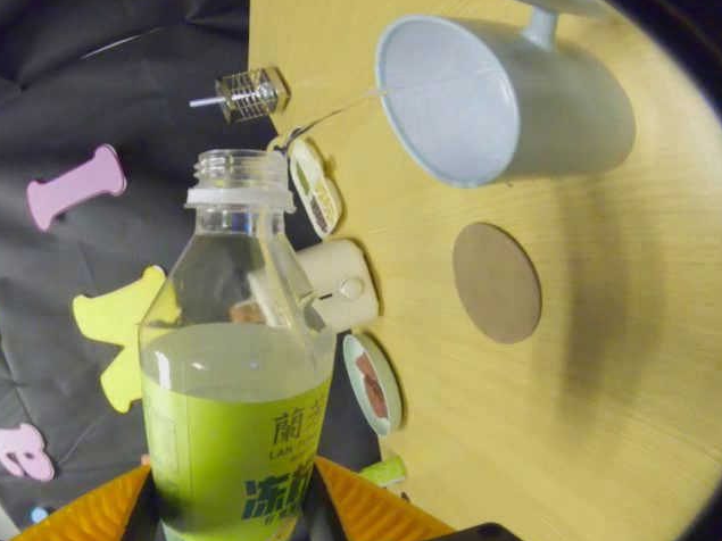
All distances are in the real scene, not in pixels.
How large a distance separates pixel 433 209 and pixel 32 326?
90.9 cm

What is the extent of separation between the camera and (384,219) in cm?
49.3

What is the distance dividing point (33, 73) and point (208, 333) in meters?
1.106

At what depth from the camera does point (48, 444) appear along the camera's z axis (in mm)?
598

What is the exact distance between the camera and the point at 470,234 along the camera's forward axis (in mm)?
321

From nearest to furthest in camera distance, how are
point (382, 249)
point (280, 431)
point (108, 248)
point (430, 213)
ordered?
1. point (280, 431)
2. point (430, 213)
3. point (382, 249)
4. point (108, 248)

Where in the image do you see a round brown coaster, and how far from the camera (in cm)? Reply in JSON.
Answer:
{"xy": [497, 282], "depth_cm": 30.2}

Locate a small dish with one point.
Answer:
(373, 384)

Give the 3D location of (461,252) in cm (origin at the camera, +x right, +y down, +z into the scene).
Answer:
(9.8, -2.1, 34.5)

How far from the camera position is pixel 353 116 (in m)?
0.453

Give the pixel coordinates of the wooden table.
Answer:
[587, 443]

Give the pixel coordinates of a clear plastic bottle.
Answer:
[234,375]

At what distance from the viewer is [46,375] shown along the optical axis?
61.4 cm

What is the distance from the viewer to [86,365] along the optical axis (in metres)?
0.658

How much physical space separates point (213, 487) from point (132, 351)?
0.802 m

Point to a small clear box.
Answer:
(251, 94)

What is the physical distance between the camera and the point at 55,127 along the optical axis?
623 millimetres

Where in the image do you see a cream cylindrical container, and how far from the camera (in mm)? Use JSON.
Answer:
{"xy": [337, 284], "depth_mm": 475}

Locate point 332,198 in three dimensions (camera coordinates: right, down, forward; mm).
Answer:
(-41, -134, 588)

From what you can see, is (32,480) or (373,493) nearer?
(373,493)

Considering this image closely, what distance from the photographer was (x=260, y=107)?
56.6 cm

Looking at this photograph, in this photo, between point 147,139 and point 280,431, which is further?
point 147,139

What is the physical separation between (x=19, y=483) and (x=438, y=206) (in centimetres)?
133.5
